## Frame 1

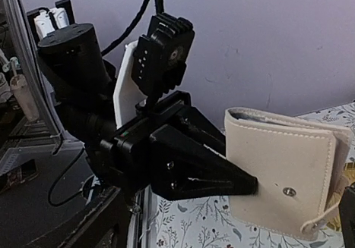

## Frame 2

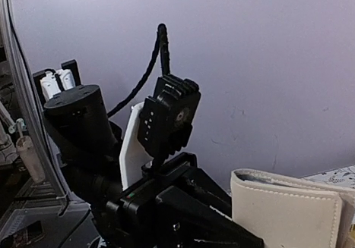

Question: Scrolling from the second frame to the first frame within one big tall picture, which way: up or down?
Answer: down

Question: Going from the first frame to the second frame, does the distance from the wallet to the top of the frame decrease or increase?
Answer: increase

